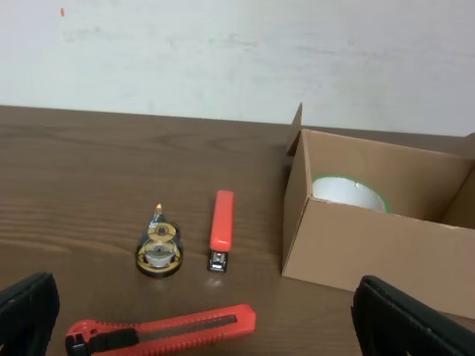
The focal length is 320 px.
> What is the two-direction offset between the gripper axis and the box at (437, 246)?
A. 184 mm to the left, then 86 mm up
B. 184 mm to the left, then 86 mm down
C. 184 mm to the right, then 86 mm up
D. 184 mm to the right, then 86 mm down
D
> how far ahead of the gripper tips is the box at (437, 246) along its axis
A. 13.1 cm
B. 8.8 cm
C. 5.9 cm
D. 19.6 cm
A
